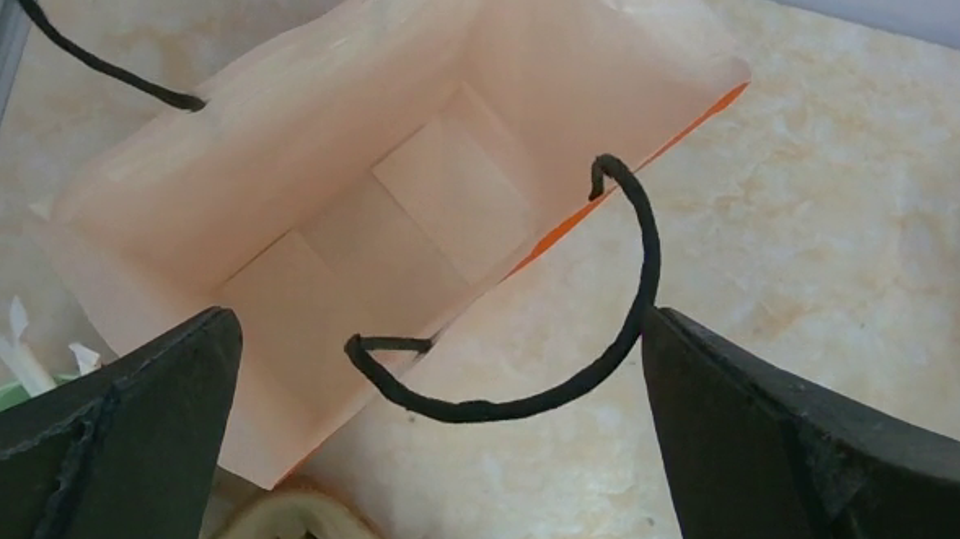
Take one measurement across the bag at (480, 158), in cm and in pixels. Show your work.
Real size ~ 23.0 cm
Edges: (75, 295), (747, 68)
Apparent size = sqrt((747 - 75)**2 + (295 - 68)**2) = 709 px
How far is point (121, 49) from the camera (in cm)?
48.6
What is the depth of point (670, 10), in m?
0.249
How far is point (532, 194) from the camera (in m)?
0.508
